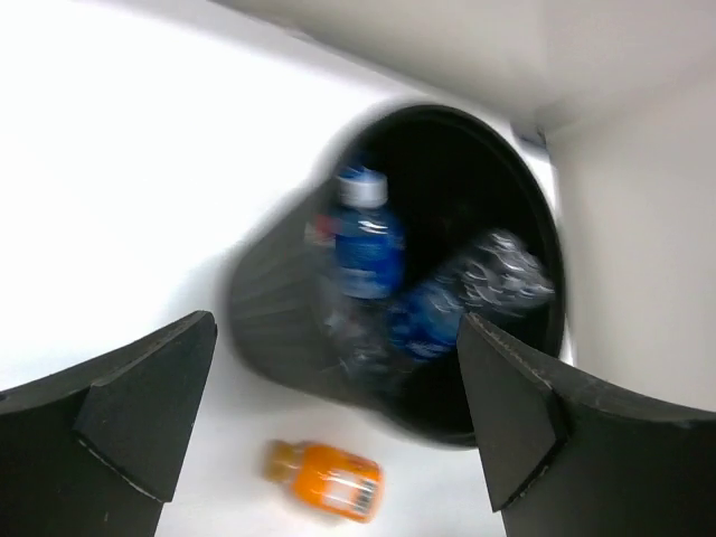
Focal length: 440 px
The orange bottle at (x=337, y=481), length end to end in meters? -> approx. 0.125 meters
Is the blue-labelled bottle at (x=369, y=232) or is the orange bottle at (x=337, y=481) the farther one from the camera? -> the orange bottle
